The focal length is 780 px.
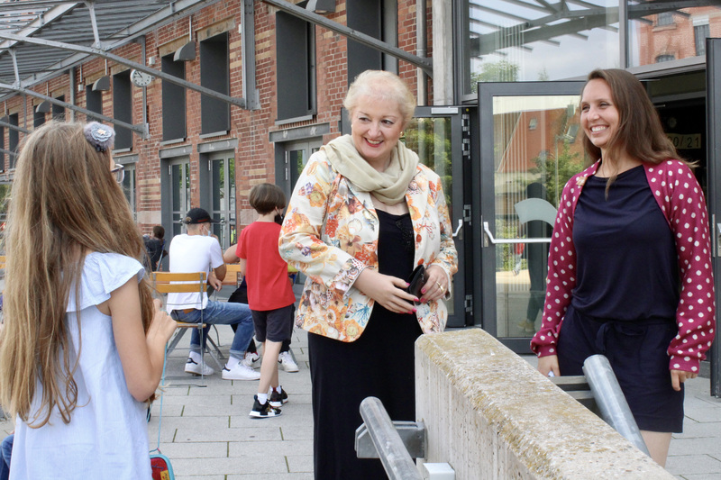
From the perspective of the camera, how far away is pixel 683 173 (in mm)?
2361

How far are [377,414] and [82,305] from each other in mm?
884

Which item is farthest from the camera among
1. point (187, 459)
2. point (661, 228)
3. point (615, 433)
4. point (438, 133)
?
point (438, 133)

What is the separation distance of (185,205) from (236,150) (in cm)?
307

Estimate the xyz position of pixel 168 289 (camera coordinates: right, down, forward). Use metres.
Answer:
(-1.57, 0.41, 6.41)

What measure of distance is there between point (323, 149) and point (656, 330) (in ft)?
4.28

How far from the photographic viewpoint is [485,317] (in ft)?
24.7

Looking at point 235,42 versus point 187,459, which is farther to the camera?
point 235,42

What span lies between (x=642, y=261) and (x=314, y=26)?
9.60 metres

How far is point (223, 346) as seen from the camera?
8328 millimetres

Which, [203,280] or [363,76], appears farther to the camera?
[203,280]

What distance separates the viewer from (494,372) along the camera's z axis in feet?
4.56

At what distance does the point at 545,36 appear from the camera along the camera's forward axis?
7840 millimetres

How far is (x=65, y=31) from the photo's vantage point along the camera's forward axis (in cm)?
1377

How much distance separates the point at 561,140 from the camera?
24.7 feet

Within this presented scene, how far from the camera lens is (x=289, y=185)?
39.4 ft

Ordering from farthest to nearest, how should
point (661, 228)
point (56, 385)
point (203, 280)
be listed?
1. point (203, 280)
2. point (661, 228)
3. point (56, 385)

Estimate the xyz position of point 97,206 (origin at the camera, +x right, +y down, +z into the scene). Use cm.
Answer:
(-69, -9, 206)

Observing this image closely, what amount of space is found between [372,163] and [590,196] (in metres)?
0.79

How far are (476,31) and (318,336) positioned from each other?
651cm

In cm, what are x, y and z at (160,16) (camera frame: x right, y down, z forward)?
(-369, -413, 1441)

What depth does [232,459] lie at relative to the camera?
15.1 feet

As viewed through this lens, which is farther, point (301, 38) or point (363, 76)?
point (301, 38)
